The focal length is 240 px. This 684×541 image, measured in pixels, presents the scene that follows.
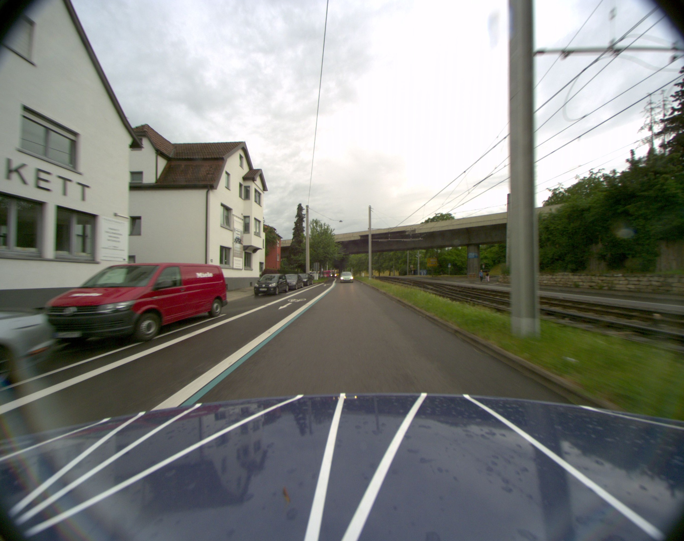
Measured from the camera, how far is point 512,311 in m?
4.71

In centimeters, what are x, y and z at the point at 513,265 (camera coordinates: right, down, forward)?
(332, -15, 467)

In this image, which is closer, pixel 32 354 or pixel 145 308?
pixel 32 354

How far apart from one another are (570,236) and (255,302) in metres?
27.9

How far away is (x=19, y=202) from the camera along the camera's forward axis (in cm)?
718

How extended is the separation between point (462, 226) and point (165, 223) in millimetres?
40476

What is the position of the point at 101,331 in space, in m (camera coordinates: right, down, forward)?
(-4.92, 1.19, 4.89)

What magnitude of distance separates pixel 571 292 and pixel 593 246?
7.93 metres

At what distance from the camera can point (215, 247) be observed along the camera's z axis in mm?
17119

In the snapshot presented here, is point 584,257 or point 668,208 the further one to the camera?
point 584,257

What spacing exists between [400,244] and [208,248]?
41351 millimetres

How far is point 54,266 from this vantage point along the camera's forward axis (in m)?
7.95

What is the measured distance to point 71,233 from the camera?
1042 cm

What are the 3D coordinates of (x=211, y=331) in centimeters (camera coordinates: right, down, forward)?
(-389, 172, 709)

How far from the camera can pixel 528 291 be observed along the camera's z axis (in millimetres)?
4626

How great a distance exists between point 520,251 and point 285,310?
8.62 meters

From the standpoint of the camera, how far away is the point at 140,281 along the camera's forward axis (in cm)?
705

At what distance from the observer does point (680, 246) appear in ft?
54.1

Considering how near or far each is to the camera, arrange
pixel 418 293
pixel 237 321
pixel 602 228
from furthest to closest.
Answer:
pixel 602 228 → pixel 418 293 → pixel 237 321

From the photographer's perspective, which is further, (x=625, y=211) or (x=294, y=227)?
(x=294, y=227)

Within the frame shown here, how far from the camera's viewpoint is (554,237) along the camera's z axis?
2400 cm

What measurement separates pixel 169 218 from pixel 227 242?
12.8 ft

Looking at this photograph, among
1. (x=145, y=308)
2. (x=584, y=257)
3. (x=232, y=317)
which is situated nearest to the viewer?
(x=145, y=308)
